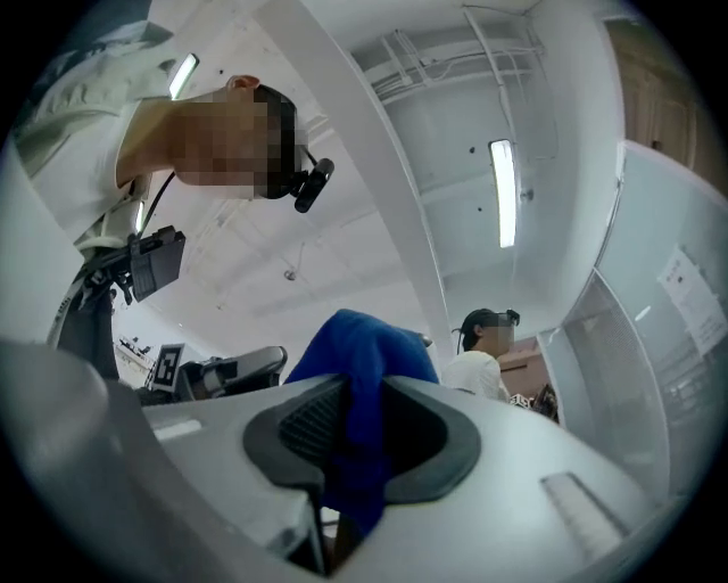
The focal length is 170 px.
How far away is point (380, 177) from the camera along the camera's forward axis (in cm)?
76.2

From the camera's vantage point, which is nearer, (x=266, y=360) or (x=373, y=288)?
(x=266, y=360)

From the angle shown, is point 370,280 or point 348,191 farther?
point 370,280

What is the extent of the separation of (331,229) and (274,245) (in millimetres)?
1184

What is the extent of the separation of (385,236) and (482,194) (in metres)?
1.579

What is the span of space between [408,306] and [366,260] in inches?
58.62

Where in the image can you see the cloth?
(362,392)

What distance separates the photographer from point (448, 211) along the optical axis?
2275 millimetres

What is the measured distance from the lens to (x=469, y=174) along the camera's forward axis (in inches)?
70.68

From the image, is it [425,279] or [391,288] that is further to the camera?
[391,288]

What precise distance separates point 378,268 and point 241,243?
2.663m

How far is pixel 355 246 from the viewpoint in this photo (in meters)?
2.766

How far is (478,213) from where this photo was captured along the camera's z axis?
2199mm

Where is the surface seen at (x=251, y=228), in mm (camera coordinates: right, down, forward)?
(-1965, -1084, 2593)

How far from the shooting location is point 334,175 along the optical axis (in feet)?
6.473

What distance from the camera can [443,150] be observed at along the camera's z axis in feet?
5.425

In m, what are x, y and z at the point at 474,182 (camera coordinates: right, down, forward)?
(1.474, -1.439, 1.844)

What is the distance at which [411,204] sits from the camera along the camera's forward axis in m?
0.843
